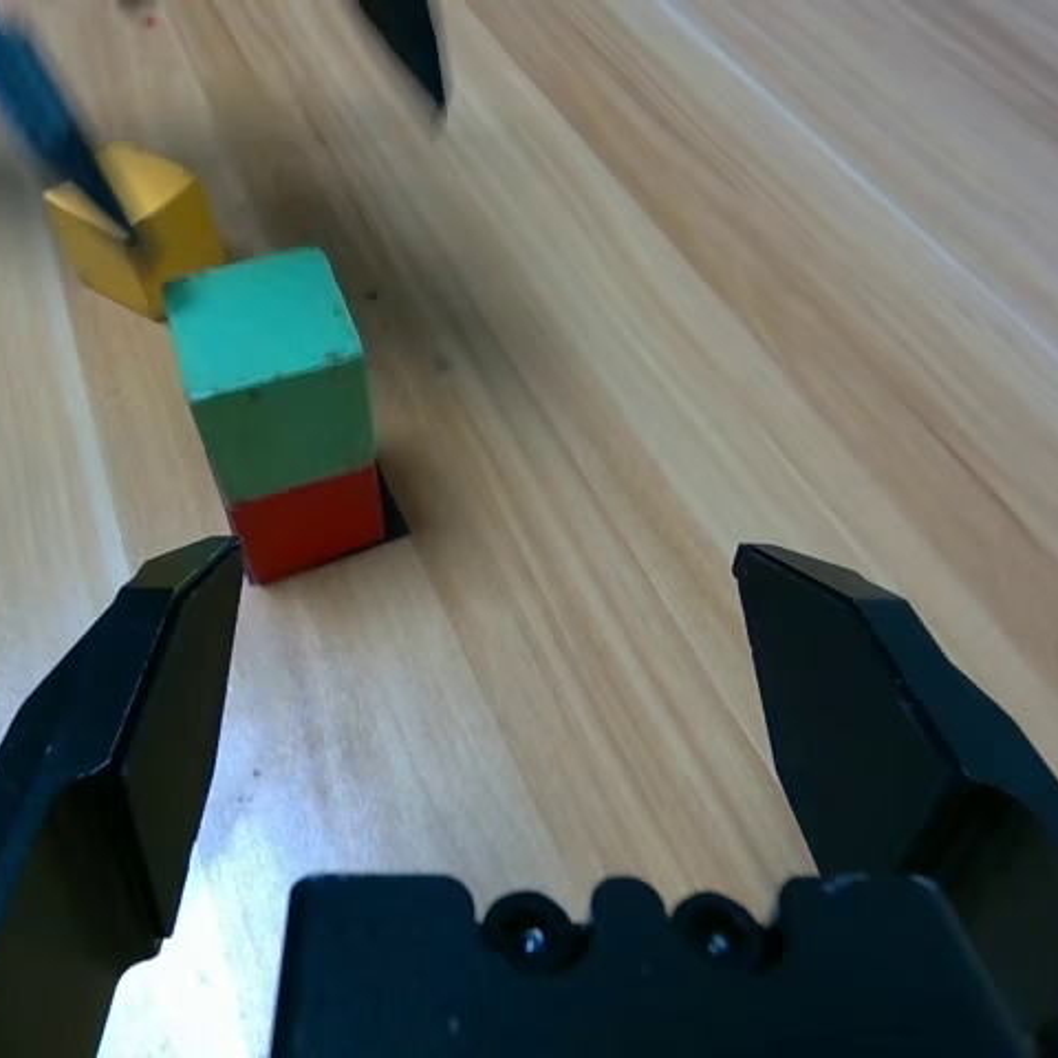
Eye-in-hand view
Guess the length of the green block near (265, 331). (Unit: centimetres)
Answer:
5.6
9 cm: is the green block near (265, 331) wider than that?
Answer:
No
Say the depth of the green block near (265, 331). (Unit: centimetres)
Answer:
20.0
